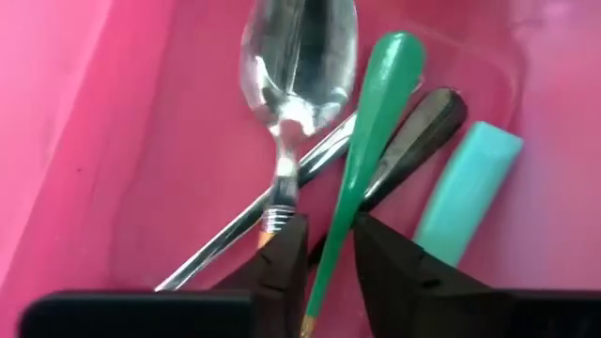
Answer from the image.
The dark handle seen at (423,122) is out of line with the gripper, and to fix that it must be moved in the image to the left.
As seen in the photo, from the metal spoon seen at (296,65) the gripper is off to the right.
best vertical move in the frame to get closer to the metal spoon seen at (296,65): up
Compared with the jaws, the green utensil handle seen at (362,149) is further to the right in the image.
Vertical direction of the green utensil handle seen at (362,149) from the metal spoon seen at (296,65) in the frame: down
